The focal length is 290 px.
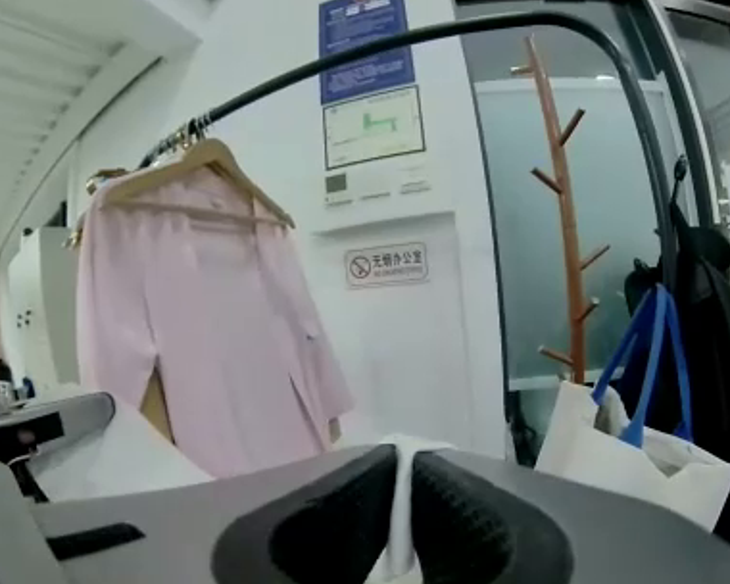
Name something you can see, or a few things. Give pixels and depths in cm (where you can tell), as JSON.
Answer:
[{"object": "cloth", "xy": [402, 533]}, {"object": "wooden coat stand", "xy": [563, 219], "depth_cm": 54.7}, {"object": "pink garment", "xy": [204, 316], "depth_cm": 46.0}, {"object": "clothes rack", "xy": [412, 41], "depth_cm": 37.0}]

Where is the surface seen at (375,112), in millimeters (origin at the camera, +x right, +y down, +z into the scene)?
(21, -526, 780)

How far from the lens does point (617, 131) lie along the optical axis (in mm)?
829

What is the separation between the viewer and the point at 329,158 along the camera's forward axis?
0.840m

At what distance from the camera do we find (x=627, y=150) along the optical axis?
825mm

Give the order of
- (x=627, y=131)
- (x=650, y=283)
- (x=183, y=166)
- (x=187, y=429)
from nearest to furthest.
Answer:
(x=187, y=429) → (x=183, y=166) → (x=650, y=283) → (x=627, y=131)

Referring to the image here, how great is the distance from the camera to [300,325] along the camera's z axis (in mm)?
678

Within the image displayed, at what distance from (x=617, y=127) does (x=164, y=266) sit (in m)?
1.510

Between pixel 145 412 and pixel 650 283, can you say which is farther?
pixel 650 283

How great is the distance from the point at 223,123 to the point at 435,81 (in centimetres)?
78.2

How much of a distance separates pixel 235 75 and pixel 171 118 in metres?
0.391

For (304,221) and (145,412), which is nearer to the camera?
(145,412)

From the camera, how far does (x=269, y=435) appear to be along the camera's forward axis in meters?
0.536

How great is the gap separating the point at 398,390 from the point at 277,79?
83.8cm

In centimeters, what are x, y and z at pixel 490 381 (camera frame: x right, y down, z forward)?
(35.6, 25.6, 75.8)

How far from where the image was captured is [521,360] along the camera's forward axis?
1.052 meters

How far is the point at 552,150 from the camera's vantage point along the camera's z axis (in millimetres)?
538

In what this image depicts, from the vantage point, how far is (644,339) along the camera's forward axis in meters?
0.301
